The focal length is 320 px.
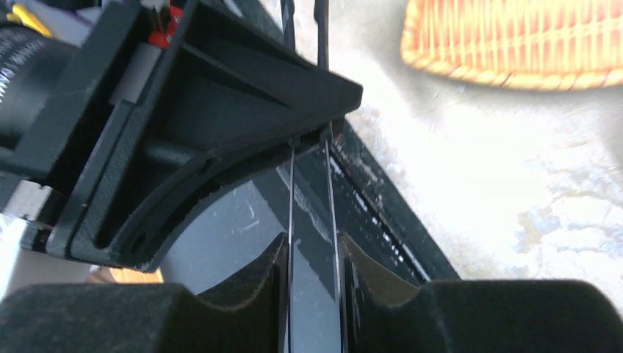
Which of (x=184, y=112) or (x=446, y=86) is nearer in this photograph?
(x=184, y=112)

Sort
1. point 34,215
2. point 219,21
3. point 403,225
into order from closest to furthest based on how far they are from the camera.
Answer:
point 34,215 → point 219,21 → point 403,225

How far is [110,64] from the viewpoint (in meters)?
0.10

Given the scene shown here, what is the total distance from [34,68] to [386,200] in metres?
0.28

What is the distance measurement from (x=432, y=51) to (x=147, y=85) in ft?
0.61

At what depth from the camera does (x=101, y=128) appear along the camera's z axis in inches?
4.21

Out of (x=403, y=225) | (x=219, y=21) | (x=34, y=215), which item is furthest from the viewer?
(x=403, y=225)

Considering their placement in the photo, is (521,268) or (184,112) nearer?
(184,112)

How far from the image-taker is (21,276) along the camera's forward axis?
0.09 meters

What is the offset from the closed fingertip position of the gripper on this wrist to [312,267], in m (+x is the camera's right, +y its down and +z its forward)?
(-0.004, 0.079, 0.240)

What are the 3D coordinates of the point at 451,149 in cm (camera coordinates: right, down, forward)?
(11.3, -2.7, 27.0)

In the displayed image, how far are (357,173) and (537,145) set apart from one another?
0.16m

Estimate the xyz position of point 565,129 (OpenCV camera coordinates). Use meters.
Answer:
(0.177, -0.036, 0.225)

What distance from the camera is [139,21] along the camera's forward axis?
4.44 inches

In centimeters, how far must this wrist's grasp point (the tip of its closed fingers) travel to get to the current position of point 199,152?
6.5

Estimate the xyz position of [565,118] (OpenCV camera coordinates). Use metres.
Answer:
(0.175, -0.044, 0.223)

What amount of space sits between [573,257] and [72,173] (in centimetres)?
32.2

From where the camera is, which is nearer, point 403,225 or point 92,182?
point 92,182

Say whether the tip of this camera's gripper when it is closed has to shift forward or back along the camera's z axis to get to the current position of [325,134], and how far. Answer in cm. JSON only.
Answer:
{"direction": "forward", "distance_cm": 1.9}

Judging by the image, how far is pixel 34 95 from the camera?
10.2 cm

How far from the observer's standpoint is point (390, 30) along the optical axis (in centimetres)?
26.4

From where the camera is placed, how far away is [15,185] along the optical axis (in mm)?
82

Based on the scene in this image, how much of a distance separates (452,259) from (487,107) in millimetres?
142

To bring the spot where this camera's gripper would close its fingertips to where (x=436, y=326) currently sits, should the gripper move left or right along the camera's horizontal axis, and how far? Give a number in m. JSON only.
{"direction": "right", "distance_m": 0.018}

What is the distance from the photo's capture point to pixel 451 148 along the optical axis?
26.9 centimetres

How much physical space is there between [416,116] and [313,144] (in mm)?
146

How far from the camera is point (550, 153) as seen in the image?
23.4 cm
